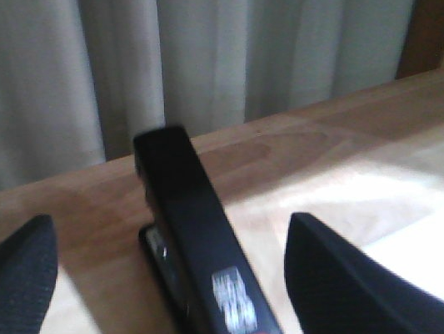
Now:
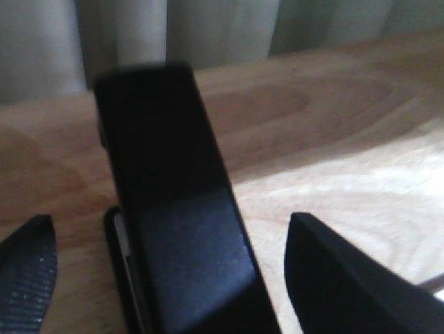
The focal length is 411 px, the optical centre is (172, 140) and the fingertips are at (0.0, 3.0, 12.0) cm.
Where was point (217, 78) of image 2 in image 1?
[204, 141]
